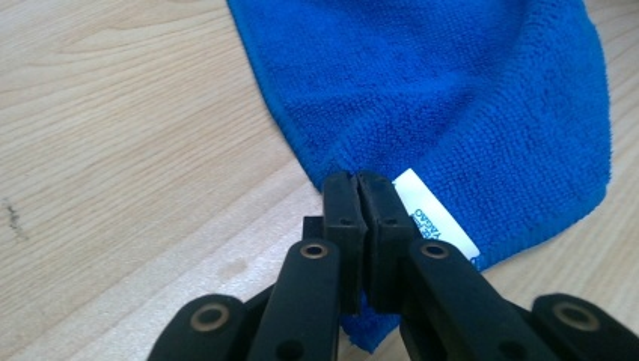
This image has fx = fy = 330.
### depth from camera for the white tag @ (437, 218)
9.6 centimetres

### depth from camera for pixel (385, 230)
7.5 centimetres

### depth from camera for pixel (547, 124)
11.3 centimetres

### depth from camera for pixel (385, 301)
7.9 centimetres

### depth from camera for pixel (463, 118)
11.4 centimetres

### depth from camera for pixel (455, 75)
13.4 centimetres

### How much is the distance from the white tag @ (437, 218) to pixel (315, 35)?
9.6 centimetres

